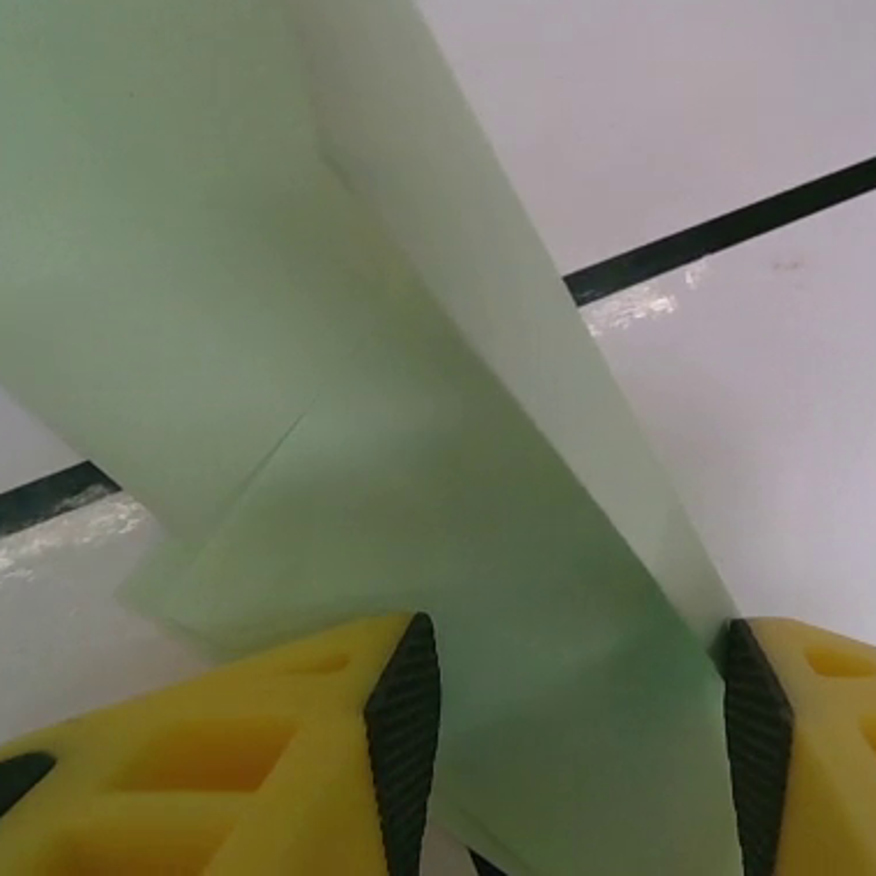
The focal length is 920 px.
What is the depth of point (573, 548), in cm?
10.2
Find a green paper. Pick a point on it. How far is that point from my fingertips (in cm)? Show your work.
Where the fingertips would meet: at (581, 659), depth ≈ 9.4 cm
Green paper: at (158, 147), depth ≈ 9.4 cm
Forward = object depth - fingertip depth = 9.4 - 9.4 = 0.0 cm
Right of the fingertips ≈ -4.4 cm
Down from the fingertips ≈ -5.3 cm
Distance = sqrt(forward^2 + right^2 + down^2) = sqrt(0.0^2 + (-4.4)^2 + (-5.3)^2) = 6.9 cm
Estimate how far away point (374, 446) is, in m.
0.10
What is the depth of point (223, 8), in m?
0.10
